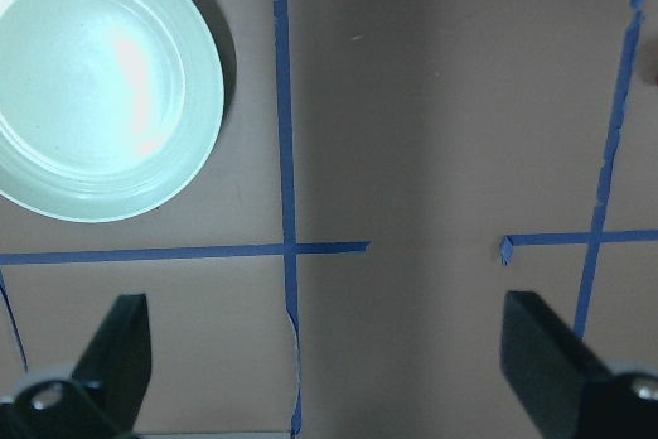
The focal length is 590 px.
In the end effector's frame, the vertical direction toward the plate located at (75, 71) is up.
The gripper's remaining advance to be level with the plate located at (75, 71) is 0.257 m.
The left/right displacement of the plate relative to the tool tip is 0.159 m to the left.
